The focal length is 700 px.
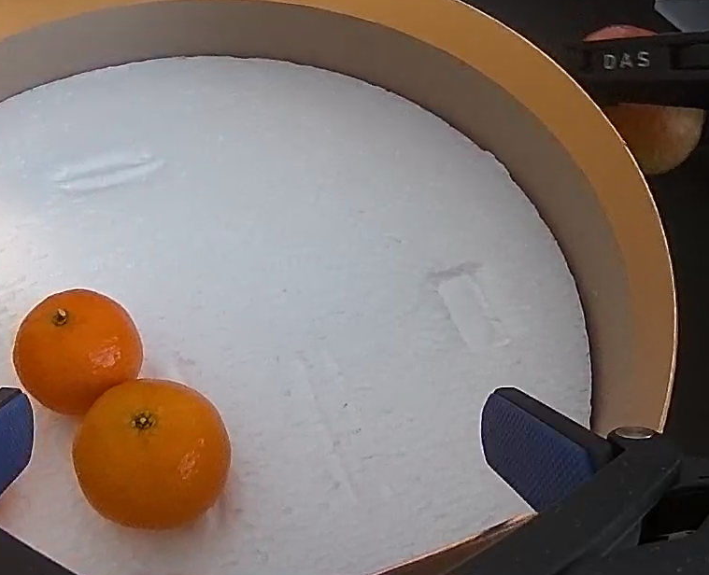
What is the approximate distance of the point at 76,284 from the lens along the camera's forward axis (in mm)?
273

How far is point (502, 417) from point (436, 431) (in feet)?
0.368

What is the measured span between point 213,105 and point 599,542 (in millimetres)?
318

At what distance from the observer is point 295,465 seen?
0.232 m

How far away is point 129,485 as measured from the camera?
7.44 inches

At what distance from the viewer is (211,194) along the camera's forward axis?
1.015ft

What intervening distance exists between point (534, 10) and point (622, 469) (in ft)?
1.495

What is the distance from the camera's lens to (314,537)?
216 millimetres

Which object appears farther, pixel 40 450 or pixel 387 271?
pixel 387 271

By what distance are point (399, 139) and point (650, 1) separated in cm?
32.0

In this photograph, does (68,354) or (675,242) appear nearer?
(68,354)

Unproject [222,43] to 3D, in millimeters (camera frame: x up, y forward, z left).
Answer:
(137, 367, 72)

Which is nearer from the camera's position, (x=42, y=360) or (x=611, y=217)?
(x=42, y=360)

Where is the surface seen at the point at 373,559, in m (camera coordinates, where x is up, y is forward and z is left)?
(-0.088, 0.213, -0.008)

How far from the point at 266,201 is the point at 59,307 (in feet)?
0.383

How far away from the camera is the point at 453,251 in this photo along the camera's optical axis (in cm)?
29.6

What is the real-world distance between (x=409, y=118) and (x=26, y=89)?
215 mm

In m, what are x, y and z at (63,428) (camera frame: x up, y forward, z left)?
(-0.053, 0.231, 0.103)

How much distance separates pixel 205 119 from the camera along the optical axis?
341 millimetres

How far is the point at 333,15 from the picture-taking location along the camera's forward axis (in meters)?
0.344

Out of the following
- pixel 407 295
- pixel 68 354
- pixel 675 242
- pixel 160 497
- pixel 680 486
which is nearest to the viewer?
pixel 680 486

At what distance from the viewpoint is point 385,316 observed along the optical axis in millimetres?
273

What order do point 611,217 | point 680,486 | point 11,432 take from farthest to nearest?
point 611,217, point 11,432, point 680,486
